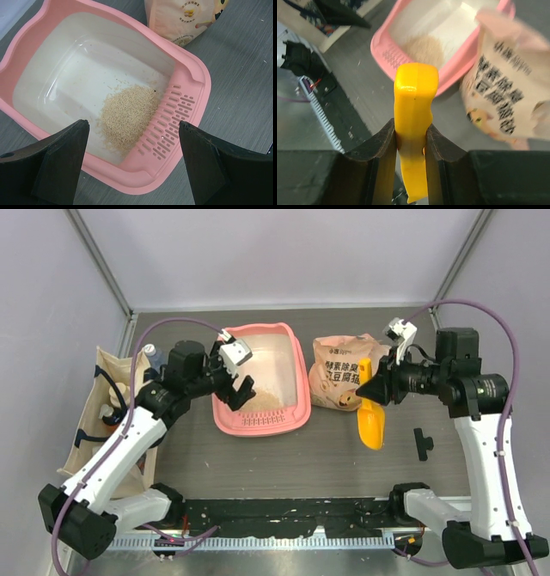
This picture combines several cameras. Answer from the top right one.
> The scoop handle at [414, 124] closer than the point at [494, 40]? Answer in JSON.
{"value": true}
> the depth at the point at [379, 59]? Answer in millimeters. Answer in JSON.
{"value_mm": 471}
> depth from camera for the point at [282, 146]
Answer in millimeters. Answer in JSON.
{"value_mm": 588}
